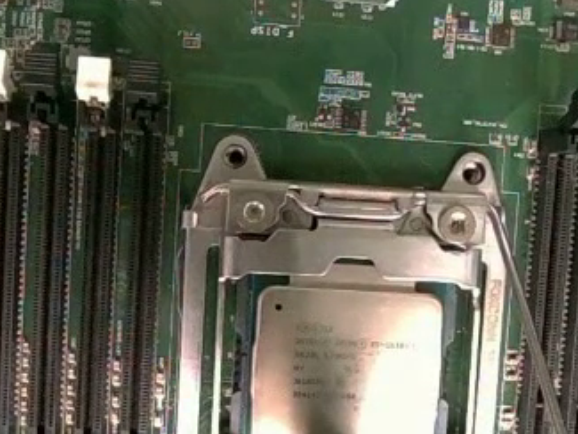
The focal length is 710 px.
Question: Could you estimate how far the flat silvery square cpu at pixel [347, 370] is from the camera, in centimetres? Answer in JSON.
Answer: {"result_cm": 15.9}

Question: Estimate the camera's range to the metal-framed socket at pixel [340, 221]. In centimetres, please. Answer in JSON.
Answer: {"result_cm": 16.1}

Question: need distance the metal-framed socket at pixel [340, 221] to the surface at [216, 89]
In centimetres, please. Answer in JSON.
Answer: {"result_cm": 4.2}

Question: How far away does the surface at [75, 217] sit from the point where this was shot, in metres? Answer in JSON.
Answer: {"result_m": 0.160}

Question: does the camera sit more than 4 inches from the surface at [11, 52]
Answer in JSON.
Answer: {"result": true}

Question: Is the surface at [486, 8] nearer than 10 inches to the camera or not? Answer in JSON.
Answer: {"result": true}

